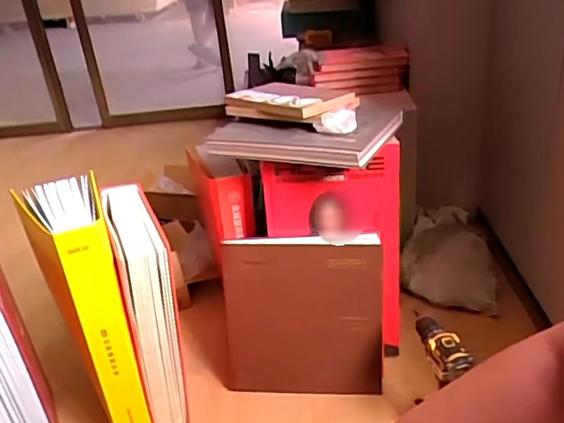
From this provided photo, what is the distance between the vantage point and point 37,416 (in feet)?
3.32

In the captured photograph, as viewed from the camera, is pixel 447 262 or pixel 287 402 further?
pixel 447 262

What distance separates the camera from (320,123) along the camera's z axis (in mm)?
1089

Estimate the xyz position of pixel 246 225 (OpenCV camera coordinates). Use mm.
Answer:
(-85, 34, 1328)

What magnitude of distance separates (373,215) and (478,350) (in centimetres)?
47.0

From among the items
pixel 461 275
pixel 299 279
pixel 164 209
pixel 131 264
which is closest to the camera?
pixel 131 264

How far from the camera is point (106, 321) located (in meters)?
1.02

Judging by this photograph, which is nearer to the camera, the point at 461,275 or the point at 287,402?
the point at 287,402

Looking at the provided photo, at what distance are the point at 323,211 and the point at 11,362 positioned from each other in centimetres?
64.8

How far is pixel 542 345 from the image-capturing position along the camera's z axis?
0.36 metres

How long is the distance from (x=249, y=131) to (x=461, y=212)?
2.498ft

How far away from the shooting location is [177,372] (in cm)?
114.3

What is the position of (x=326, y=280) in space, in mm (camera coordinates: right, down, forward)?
(94, 147, 1165)

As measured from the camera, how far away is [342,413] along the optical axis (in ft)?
3.86

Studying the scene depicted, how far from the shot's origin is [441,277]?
1.47 metres

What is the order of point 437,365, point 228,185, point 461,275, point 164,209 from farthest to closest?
point 164,209 > point 461,275 > point 228,185 > point 437,365

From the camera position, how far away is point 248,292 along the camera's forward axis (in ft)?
3.99

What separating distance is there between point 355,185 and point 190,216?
911mm

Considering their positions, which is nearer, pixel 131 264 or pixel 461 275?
pixel 131 264

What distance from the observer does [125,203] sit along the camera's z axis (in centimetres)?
118.7

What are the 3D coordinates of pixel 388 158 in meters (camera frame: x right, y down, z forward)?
(0.212, -0.107, 1.117)

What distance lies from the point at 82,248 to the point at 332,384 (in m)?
0.61

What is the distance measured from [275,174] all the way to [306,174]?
64 millimetres
